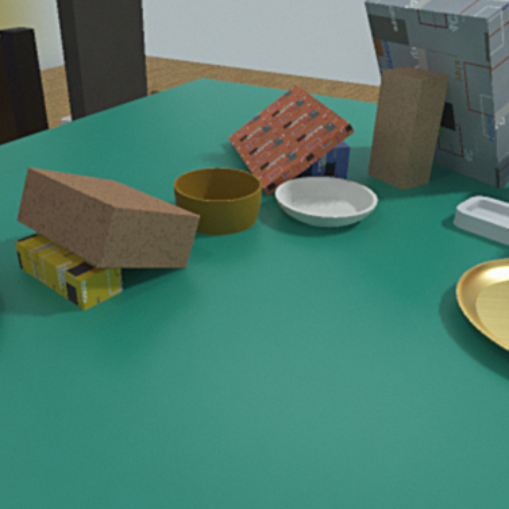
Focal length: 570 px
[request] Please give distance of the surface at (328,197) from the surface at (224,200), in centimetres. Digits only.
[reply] 14
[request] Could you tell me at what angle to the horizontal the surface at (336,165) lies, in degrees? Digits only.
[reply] 90
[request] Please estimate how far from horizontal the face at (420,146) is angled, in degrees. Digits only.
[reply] 90
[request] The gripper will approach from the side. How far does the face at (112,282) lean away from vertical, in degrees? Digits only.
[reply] 0
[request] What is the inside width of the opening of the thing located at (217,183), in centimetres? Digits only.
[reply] 8
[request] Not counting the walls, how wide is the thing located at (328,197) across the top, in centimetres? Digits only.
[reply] 9
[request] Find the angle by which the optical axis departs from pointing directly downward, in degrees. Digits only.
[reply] 61
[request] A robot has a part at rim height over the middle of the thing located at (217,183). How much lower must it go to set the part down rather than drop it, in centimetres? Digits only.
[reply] 3
